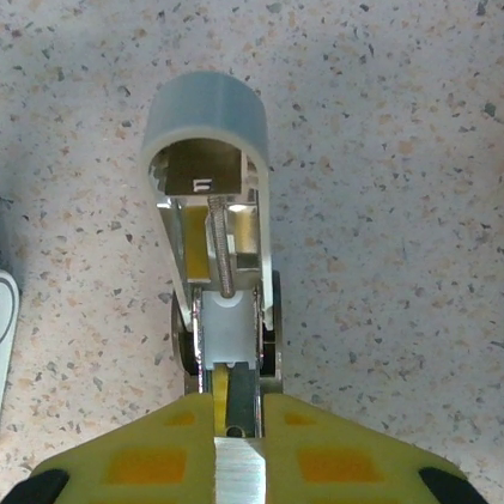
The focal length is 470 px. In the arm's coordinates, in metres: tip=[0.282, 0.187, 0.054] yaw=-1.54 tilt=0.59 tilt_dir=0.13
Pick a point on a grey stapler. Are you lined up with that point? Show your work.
Grey stapler: at (214, 236)
Spot straight below the gripper: (245, 401)
Offset right in the picture ≈ -0.005 m
Offset up in the picture ≈ 0.036 m
Picture right, in the arm's axes = (cos(yaw), sin(yaw)) = (cos(-1.54), sin(-1.54)) = (0.031, -1.000)
Picture up, in the arm's axes = (-sin(yaw), cos(yaw)) = (1.000, 0.031)
Move = offset right × picture right + offset up × picture up = -0.005 × (0.031, -1.000) + 0.036 × (1.000, 0.031) = (0.036, 0.006) m
New position = tip + move = (0.282, 0.187) + (0.036, 0.006) = (0.318, 0.193) m
Length of the move = √(0.036² + 0.006²) = 0.036 m
Lined up (within 0.02 m)? 0.036 ≥ 0.02, so no
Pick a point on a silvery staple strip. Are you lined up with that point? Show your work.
Silvery staple strip: at (238, 481)
Spot straight below the gripper: (245, 401)
Offset right in the picture ≈ -0.002 m
Offset up in the picture ≈ -0.018 m
Picture right, in the arm's axes = (cos(yaw), sin(yaw)) = (cos(-1.54), sin(-1.54)) = (0.031, -1.000)
Picture up, in the arm's axes = (-sin(yaw), cos(yaw)) = (1.000, 0.031)
Move = offset right × picture right + offset up × picture up = -0.002 × (0.031, -1.000) + (-0.018) × (1.000, 0.031) = (-0.018, 0.001) m
New position = tip + move = (0.282, 0.187) + (-0.018, 0.001) = (0.264, 0.188) m
Length of the move = √((-0.018)² + 0.001²) = 0.018 m
Lined up (within 0.02 m)? 0.018 < 0.02, so yes
